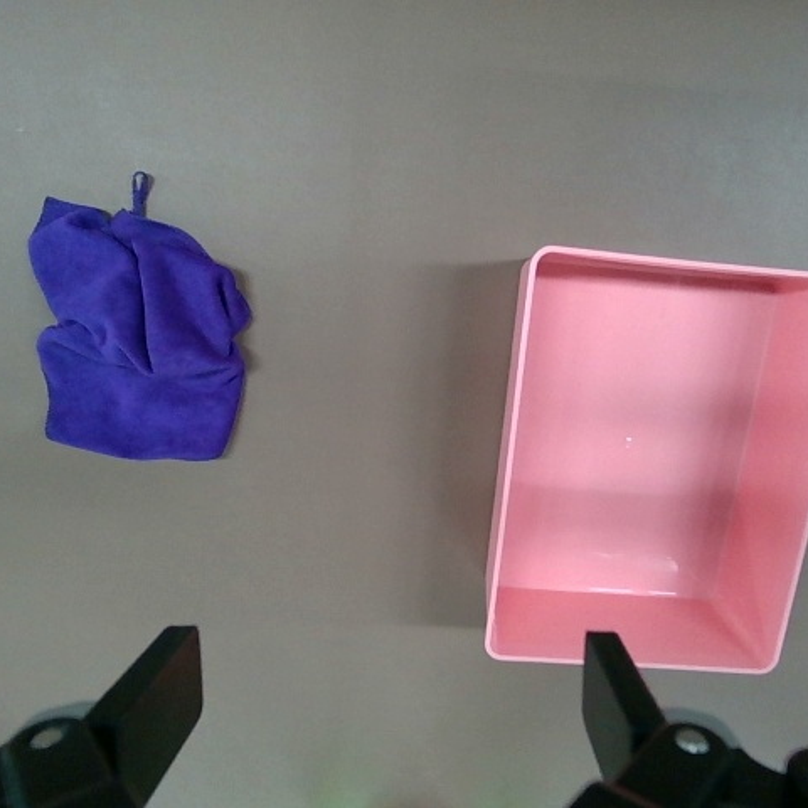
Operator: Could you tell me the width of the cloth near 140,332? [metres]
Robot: 0.158
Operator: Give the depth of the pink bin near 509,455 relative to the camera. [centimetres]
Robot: 49.2
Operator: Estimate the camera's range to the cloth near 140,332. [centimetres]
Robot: 50.4
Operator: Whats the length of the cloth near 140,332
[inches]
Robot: 8.7
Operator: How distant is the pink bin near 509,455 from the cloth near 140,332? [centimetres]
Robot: 30.0
